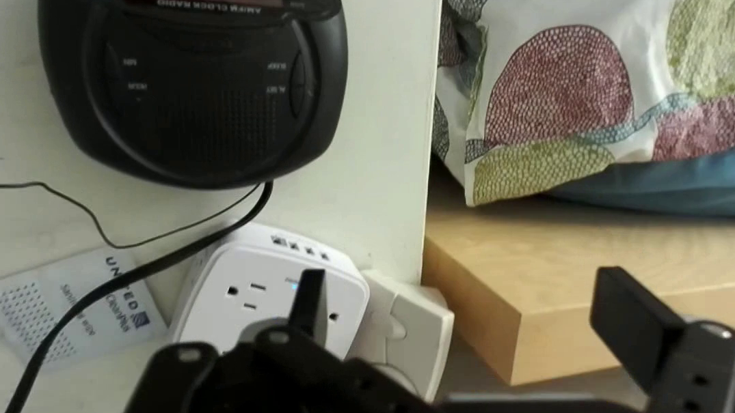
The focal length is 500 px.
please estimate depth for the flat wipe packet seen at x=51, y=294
28 centimetres
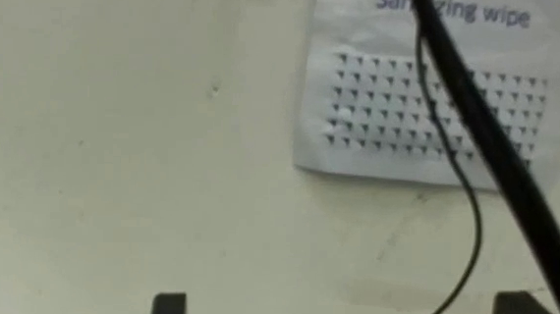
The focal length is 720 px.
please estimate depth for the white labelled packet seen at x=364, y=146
17 centimetres
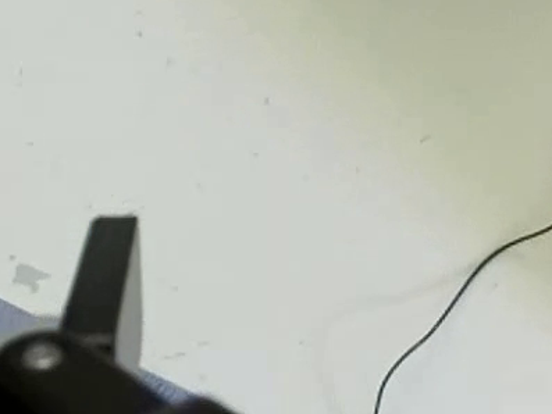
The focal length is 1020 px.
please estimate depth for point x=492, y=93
32 centimetres
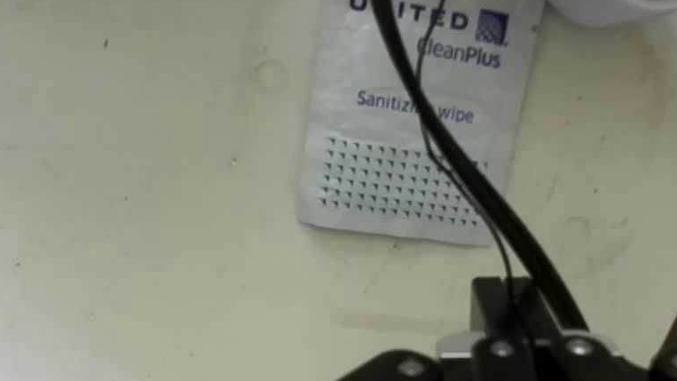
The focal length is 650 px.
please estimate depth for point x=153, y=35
19 centimetres
